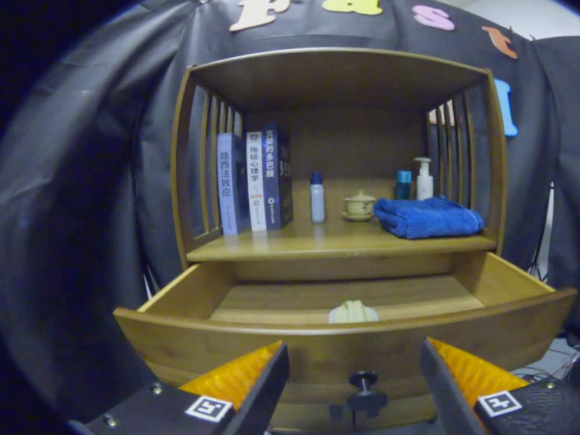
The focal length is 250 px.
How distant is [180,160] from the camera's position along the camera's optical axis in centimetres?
37.8

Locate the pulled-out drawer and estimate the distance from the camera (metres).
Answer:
(349, 333), 0.161 metres

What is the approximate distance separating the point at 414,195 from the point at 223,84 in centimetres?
58.3

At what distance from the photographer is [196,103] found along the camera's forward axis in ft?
2.167

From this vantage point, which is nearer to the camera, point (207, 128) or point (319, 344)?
point (319, 344)

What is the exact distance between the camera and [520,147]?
61.8cm

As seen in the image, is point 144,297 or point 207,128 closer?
point 207,128

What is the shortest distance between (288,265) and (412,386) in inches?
14.27

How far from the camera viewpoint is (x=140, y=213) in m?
0.670

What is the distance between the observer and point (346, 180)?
2.258 ft

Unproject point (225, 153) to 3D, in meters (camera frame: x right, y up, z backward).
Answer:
(-0.143, 0.157, -0.511)

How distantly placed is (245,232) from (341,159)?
1.152 feet

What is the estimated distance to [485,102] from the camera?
12.44 inches

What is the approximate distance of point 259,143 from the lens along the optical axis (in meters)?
0.530

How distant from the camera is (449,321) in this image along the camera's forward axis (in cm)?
15.0

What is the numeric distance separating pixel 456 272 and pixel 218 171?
0.559m

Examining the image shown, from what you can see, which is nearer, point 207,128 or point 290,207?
point 207,128

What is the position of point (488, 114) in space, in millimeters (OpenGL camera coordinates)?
(336, 241, -316)
